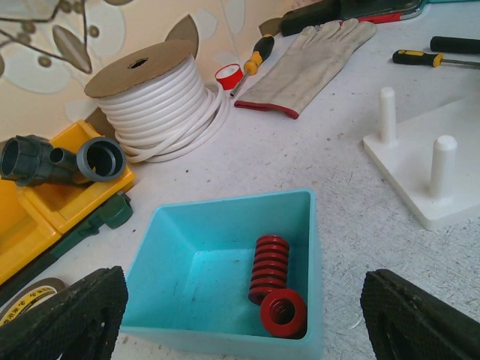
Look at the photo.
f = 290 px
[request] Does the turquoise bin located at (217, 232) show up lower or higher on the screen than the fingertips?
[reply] higher
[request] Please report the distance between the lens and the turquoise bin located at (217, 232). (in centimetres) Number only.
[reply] 27.4
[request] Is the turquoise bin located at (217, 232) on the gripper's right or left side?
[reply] left
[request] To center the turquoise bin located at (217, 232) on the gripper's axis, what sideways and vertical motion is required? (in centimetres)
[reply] left by 2.8; down by 8.8
